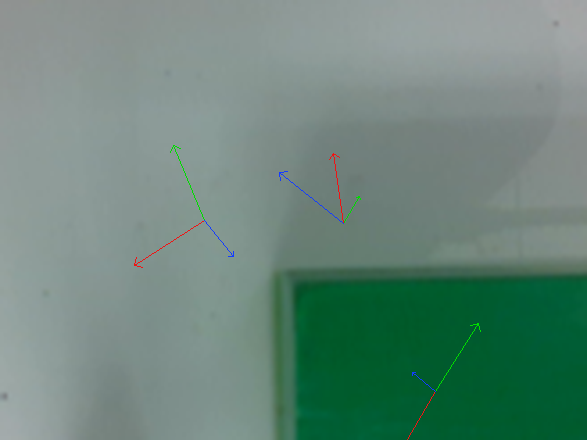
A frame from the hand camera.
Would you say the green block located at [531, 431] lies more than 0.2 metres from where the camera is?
no
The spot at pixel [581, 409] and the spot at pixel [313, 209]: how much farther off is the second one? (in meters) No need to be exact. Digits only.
0.03
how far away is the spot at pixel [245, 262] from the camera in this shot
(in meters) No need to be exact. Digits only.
0.15
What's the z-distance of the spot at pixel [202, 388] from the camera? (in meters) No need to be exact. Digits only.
0.15
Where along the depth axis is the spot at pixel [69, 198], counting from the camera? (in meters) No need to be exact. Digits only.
0.15
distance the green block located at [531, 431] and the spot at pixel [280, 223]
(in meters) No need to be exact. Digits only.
0.04
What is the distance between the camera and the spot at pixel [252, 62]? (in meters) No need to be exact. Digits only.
0.15
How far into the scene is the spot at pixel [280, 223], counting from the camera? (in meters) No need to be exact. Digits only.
0.15
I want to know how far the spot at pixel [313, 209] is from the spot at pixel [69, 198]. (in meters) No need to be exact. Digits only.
0.03
